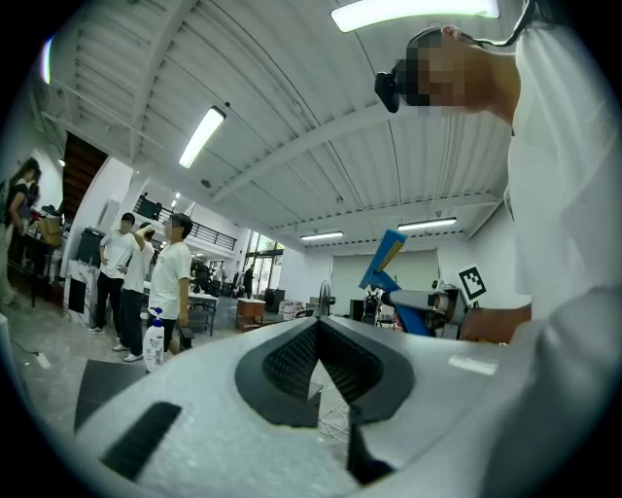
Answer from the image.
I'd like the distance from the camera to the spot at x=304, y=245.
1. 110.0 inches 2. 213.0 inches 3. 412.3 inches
2. 213.0 inches

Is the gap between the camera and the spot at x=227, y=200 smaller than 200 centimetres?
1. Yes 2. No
2. No

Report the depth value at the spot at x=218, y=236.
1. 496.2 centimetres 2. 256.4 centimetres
1. 496.2 centimetres

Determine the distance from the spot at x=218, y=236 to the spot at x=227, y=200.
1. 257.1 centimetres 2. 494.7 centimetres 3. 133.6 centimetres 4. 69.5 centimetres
1. 257.1 centimetres

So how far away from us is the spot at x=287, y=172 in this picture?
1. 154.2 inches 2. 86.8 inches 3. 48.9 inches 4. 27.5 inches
2. 86.8 inches

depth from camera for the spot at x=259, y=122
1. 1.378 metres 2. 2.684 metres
1. 1.378 metres

